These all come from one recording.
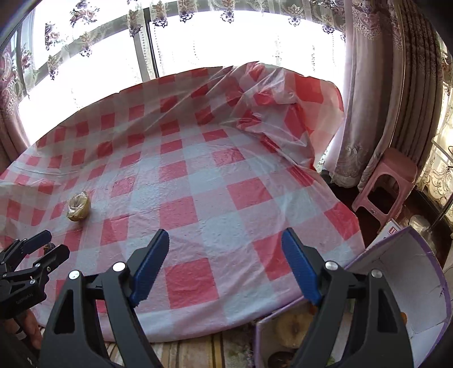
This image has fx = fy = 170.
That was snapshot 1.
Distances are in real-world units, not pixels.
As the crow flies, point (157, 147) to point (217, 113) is 0.19 meters.
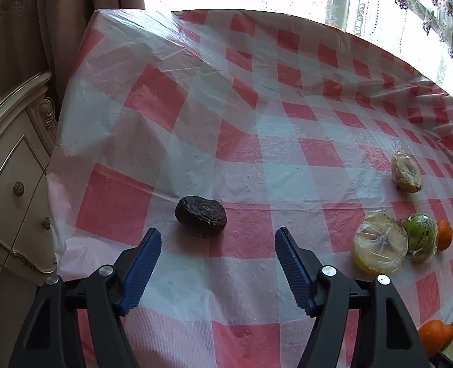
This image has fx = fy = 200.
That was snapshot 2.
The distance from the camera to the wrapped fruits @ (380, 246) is 0.13 meters.
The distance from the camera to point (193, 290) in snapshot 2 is 0.13 meters.
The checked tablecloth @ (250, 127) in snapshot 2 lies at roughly 0.27 meters from the camera.
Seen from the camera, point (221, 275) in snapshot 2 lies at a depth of 0.14 meters.
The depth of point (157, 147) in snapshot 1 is 0.42 meters.
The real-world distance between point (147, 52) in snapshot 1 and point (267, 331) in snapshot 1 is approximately 0.78 meters.
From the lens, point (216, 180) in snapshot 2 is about 0.20 meters away.
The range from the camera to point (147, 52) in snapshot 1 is 0.45 meters.
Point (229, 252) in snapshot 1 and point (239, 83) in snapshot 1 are 0.41 meters apart.
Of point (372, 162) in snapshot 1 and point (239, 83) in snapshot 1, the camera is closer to point (239, 83) in snapshot 1.
